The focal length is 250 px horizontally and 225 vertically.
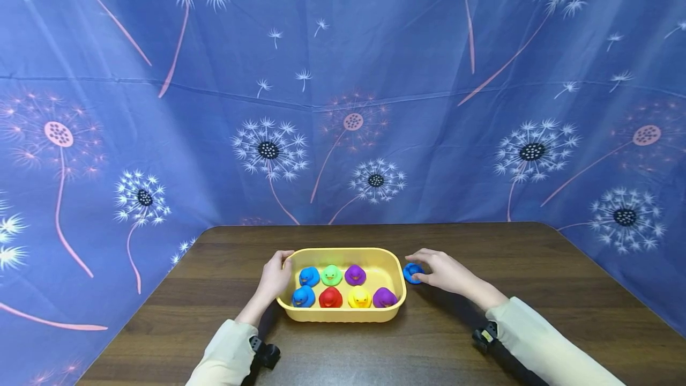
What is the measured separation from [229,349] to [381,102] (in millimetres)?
540

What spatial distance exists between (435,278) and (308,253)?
277 millimetres

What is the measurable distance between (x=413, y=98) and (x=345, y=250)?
1.291 feet

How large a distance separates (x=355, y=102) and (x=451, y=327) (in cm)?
51.1

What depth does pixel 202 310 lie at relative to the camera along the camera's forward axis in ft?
1.677

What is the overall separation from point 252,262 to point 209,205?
0.758ft

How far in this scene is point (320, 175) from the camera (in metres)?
0.630

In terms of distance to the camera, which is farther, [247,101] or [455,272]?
[247,101]

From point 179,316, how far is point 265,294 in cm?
21.8

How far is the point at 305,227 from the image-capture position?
76.0 cm

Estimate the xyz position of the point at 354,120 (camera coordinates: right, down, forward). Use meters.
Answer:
(0.038, -0.174, 0.533)

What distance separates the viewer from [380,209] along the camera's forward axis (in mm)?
710

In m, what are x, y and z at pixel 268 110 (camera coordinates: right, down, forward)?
(-0.144, -0.195, 0.529)

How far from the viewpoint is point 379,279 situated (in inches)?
21.72

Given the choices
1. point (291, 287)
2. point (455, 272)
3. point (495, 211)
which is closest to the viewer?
point (455, 272)

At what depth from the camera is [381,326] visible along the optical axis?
0.465 meters

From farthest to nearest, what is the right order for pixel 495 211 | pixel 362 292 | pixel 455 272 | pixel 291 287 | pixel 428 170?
pixel 495 211 → pixel 428 170 → pixel 291 287 → pixel 362 292 → pixel 455 272

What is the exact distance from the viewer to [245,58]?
46.4 cm

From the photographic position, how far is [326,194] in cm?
67.4

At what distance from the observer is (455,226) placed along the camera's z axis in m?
0.724

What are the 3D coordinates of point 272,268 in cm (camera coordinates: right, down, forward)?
(-12.5, 16.1, 48.2)

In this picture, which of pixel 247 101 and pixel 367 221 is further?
pixel 367 221

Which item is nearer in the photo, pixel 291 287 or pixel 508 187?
pixel 291 287
